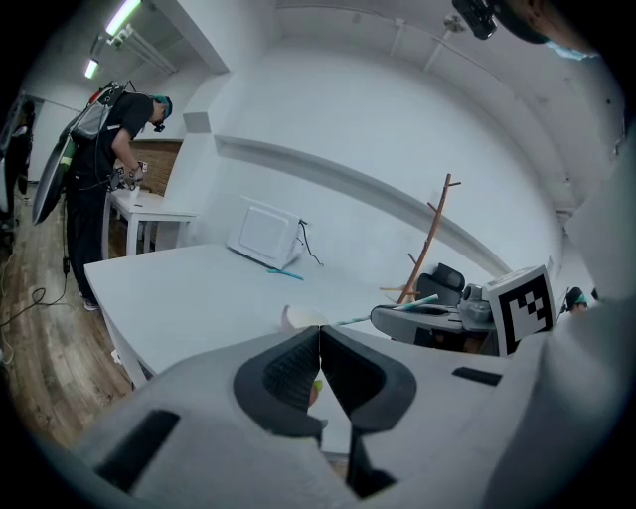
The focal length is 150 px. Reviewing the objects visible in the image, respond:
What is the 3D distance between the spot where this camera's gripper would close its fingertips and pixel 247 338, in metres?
0.230

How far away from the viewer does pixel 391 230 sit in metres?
1.113

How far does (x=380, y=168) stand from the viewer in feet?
3.073

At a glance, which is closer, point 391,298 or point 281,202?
point 391,298

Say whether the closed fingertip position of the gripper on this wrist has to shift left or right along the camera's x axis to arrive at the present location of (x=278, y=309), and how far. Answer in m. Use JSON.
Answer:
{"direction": "left", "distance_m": 0.116}

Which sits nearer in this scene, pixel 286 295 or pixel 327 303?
pixel 286 295

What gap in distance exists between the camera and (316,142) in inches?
37.11

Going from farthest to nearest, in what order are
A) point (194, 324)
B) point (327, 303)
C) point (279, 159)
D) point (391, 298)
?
1. point (279, 159)
2. point (391, 298)
3. point (327, 303)
4. point (194, 324)

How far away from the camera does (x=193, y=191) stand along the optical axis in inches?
41.09

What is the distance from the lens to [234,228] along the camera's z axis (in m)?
0.607

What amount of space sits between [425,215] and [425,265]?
1.409 feet

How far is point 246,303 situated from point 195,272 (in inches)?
7.38

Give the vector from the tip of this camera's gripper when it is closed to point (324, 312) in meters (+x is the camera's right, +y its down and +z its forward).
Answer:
(0.012, 0.137, 0.358)

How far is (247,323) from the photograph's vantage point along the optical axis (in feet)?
0.954

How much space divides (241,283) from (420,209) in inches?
51.67

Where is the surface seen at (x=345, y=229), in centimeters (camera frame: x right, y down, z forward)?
(21.0, -19.3, 114.0)

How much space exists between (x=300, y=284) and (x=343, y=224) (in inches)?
27.32

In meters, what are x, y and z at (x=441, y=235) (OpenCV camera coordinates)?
(1.071, -0.165, 1.083)

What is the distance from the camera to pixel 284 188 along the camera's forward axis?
1138 millimetres

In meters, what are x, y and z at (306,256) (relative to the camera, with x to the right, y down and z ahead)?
(-0.087, 0.022, 1.121)

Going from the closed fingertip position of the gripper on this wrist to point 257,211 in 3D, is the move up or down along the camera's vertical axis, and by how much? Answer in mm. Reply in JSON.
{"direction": "up", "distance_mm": 231}

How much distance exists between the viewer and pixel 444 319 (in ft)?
0.374

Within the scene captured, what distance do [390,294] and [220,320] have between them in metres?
1.087

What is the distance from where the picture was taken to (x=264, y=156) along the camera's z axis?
1118mm

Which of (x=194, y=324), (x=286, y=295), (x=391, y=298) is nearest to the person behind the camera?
(x=194, y=324)

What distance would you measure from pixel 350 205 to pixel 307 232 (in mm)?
502

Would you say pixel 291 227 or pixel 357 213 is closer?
pixel 291 227
